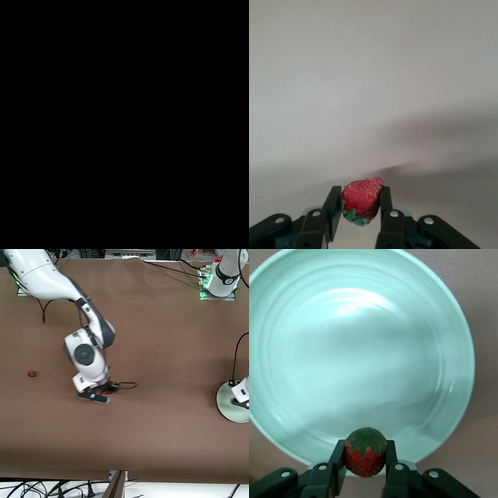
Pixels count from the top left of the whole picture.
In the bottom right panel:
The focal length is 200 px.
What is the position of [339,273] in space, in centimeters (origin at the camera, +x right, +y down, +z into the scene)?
(-2.5, -7.5, 15.1)

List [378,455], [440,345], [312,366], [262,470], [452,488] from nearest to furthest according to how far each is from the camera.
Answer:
[452,488] < [378,455] < [440,345] < [312,366] < [262,470]

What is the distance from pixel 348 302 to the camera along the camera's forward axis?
0.161 m

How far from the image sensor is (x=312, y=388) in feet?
0.615

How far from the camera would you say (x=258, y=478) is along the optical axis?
0.244m

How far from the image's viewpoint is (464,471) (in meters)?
0.206

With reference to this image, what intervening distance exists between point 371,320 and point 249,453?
0.207m

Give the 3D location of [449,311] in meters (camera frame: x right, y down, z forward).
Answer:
(0.054, -0.044, 0.142)

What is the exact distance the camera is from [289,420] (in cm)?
19.4

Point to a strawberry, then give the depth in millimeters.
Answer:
(365, 452), 135 millimeters

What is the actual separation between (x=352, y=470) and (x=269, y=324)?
131mm

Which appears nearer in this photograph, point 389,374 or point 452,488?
point 452,488

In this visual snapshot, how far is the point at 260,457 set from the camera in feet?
0.761

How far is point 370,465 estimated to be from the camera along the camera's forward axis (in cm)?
13.5

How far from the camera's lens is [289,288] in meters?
0.153

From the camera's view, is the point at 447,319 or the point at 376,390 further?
the point at 376,390

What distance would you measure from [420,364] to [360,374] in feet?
0.174

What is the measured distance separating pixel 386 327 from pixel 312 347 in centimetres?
6.6

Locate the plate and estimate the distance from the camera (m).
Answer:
(273,420), 0.189 m
